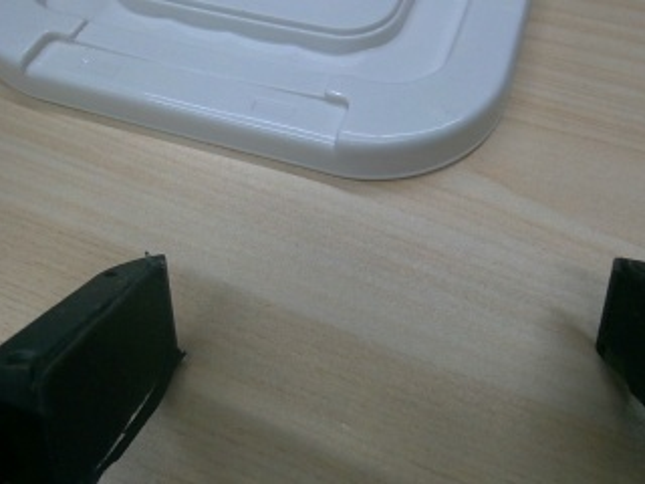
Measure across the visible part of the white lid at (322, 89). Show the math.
Actual size ≈ 13.9 cm
Opposite edges: (19, 89), (502, 89)
Size in the image = 502 - 19 = 483 px
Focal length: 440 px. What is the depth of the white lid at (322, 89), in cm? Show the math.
Depth = focal length * actual size / size in the image = 440 * 13.9 / 483 = 12.7 cm
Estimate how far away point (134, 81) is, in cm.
12.1
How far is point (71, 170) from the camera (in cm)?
12.0
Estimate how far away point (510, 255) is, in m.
0.107
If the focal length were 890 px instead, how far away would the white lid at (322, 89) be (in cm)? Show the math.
Depth = focal length * actual size / size in the image = 890 * 13.9 / 483 = 25.6 cm
